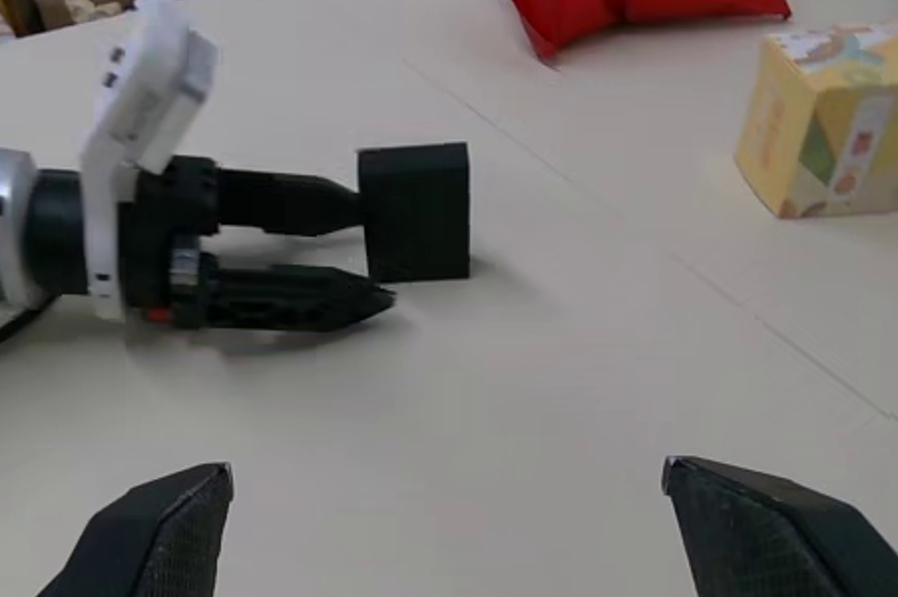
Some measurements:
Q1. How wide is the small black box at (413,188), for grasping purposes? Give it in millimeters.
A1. Roughly 42 mm.

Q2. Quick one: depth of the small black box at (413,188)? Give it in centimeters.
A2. Roughly 30.8 cm.

